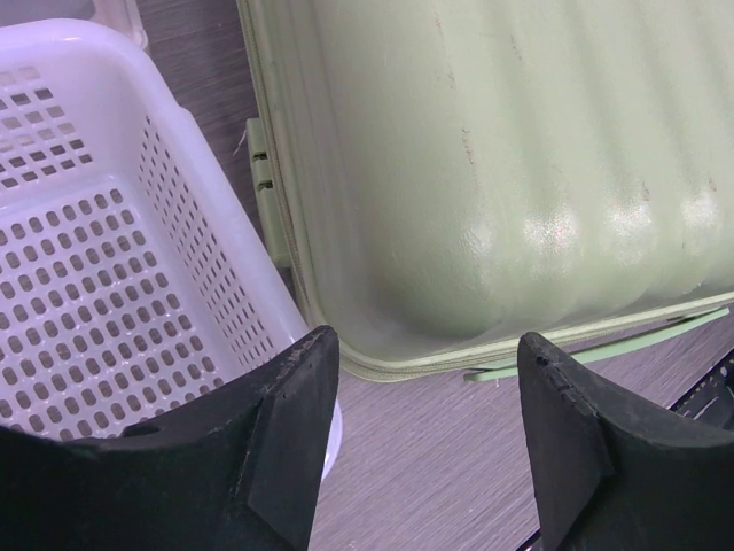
| the white perforated basket at pixel (122, 307) along-axis offset from the fingertips (centimetres) | 11 |
| the white perforated basket at pixel (122, 307) offset from gripper (L/R) (centimetres; positive means right) | -20 |
